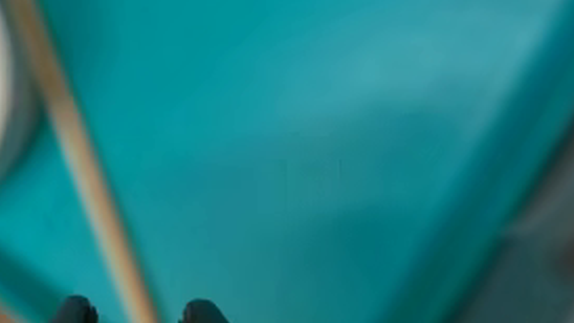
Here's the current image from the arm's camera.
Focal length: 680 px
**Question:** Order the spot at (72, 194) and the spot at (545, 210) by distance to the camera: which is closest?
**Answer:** the spot at (545, 210)

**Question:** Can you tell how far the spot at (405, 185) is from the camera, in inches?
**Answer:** about 10.1 inches

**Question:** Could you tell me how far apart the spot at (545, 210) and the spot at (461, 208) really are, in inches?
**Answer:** about 1.6 inches

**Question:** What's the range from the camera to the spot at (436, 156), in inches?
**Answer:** about 10.0 inches

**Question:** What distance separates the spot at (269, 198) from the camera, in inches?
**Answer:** about 10.4 inches

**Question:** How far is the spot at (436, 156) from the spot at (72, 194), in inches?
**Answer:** about 5.6 inches

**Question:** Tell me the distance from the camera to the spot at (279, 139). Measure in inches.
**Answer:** about 10.3 inches

